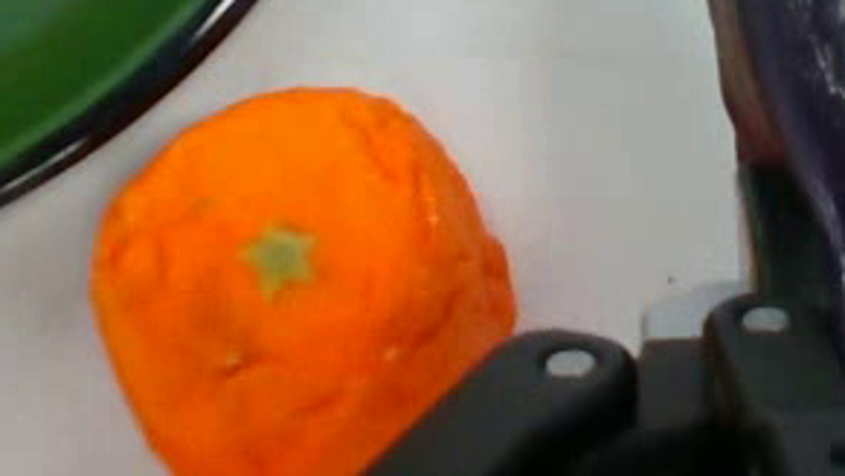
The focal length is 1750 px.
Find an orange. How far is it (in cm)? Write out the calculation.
Position in the image: (297, 297)
Edge pixels: (137, 424), (443, 147)
Apparent size = √((443 − 137)² + (424 − 147)²) = 413 px
Real size ≈ 5.8 cm
Distance from the camera = focal length × real size / apparent size = 1750 × 5.8 / 413 = 24.6 cm
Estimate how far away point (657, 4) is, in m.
0.30
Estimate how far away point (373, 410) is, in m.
0.23
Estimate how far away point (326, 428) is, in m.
0.23
